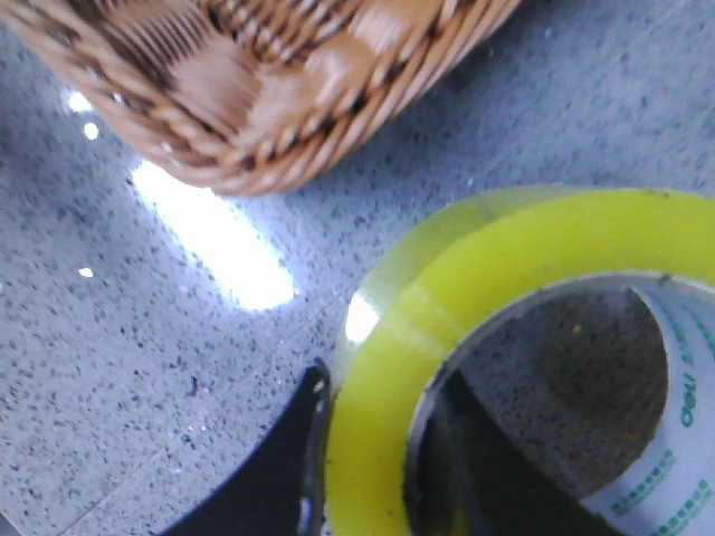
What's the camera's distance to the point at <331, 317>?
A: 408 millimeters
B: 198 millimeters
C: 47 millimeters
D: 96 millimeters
B

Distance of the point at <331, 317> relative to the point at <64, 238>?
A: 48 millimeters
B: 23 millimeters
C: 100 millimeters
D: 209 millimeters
C

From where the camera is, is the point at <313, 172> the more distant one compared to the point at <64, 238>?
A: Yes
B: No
B

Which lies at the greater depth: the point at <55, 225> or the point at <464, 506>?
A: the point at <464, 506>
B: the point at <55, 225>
B

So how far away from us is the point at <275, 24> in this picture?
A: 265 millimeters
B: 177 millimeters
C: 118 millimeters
B

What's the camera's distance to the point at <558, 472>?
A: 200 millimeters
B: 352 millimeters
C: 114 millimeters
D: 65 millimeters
A

